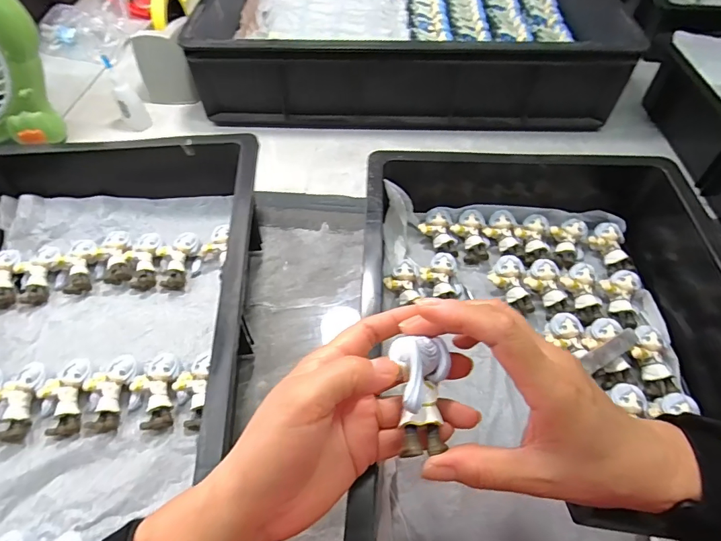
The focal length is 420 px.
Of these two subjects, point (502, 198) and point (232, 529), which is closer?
point (232, 529)

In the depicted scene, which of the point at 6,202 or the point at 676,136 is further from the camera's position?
the point at 676,136

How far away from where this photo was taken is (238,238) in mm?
364

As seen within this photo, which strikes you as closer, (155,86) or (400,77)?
(400,77)

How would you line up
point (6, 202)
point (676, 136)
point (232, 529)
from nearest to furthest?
point (232, 529)
point (6, 202)
point (676, 136)

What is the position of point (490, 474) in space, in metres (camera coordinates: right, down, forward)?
(0.063, 0.099, 0.203)

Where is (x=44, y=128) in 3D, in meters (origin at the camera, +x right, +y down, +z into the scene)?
(-0.429, -0.193, 0.569)

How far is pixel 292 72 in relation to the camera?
54.9cm

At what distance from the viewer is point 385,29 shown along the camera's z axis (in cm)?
67.6

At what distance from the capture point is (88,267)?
0.435m

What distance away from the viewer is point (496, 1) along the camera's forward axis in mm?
703

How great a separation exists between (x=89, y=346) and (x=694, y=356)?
21.38 inches

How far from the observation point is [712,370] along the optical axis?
0.352 metres

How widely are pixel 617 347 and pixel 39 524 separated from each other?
0.476m

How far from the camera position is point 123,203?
1.598 ft

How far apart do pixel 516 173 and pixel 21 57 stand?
0.617 m

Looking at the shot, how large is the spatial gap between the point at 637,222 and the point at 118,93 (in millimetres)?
665

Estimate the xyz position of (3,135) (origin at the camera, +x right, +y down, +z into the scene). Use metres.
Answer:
(-0.489, -0.185, 0.573)

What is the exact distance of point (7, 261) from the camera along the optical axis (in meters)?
0.428

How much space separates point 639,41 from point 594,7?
15.1 cm

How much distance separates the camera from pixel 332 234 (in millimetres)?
488

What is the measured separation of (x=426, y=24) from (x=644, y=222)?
1.419 feet

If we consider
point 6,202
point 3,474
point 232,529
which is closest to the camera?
point 232,529
